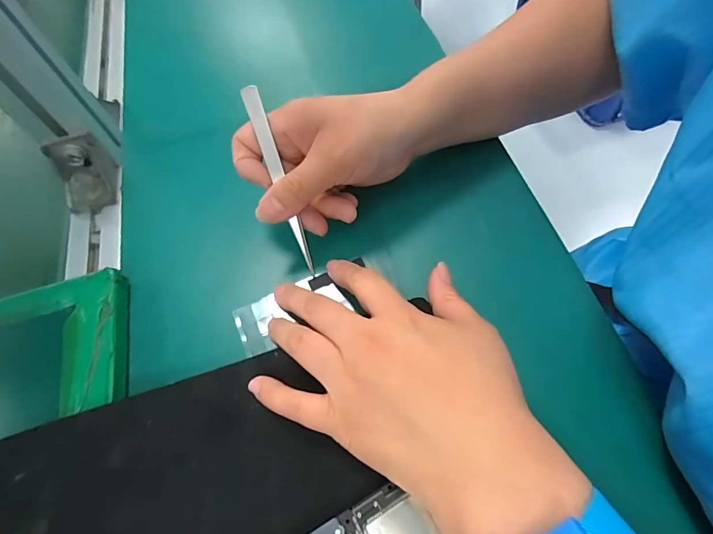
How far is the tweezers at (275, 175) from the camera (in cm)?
25.8
